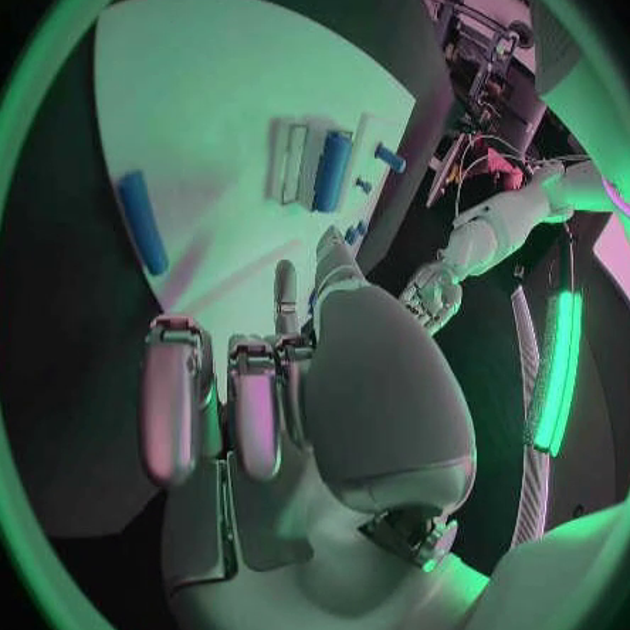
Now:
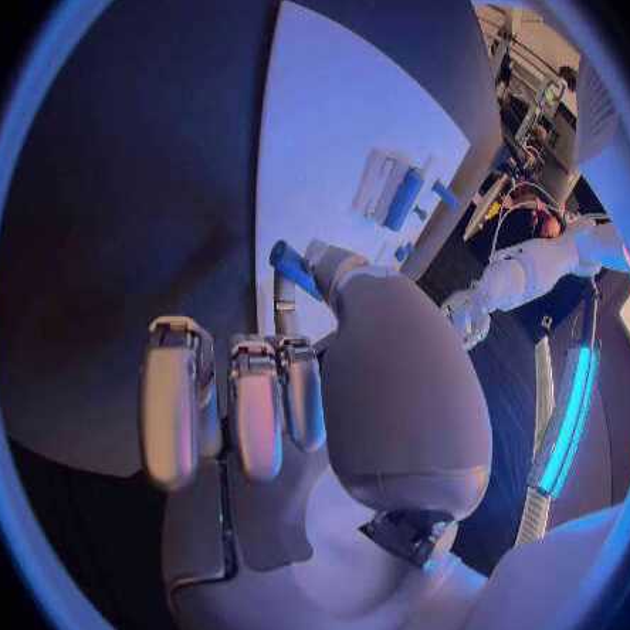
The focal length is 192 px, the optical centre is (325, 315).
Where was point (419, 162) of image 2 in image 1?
[345, 124]
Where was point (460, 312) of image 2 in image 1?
[428, 287]
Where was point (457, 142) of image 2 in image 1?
[399, 97]
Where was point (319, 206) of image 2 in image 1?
[216, 209]
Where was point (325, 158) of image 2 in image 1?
[204, 148]
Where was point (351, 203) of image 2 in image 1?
[262, 193]
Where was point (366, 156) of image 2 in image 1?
[267, 130]
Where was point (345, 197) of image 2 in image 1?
[251, 188]
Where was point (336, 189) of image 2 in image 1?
[234, 181]
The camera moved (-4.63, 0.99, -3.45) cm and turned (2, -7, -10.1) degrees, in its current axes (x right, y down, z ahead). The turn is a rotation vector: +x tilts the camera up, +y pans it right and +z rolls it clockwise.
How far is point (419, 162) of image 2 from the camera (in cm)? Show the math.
Match in image 1: (345, 124)
Lens distortion: too large to triangulate
Depth: about 20.0 cm
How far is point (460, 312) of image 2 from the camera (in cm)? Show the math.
Match in image 1: (428, 287)
Lens distortion: too large to triangulate
Depth: about 34.1 cm
